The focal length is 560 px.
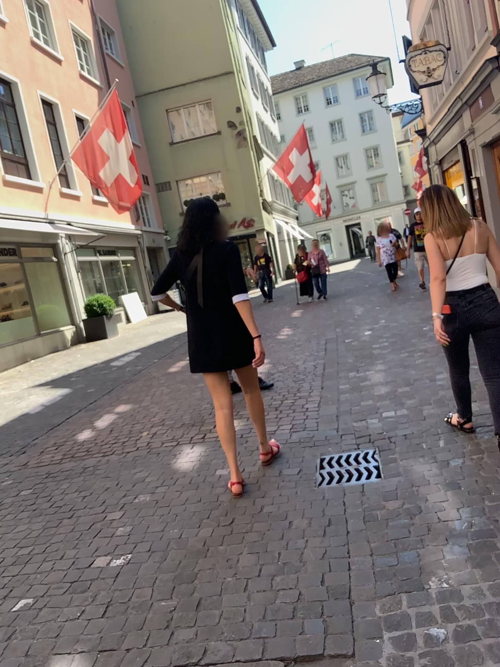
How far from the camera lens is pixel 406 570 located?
219cm

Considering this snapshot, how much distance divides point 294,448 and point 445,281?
151 cm

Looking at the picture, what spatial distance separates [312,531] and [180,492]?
103 centimetres

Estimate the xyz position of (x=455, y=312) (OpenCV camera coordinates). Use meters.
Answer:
(1.13, -0.10, 3.07)

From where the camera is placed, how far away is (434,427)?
366 cm

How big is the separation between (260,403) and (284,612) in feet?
5.46

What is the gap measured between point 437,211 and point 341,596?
2.08 m

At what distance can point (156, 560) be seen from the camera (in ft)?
8.52

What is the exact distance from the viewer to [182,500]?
3242 mm

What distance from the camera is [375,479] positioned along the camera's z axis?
311cm

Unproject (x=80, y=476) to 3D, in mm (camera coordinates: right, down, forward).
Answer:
(-1202, 1025, 3930)

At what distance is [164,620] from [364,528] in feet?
3.21

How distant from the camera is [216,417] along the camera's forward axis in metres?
3.22

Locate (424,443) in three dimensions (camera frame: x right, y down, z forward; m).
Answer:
(1.07, 0.69, 3.44)

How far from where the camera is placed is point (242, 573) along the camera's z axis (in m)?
2.38

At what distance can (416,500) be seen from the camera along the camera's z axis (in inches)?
108

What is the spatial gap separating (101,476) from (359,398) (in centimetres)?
217

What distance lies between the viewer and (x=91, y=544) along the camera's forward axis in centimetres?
286
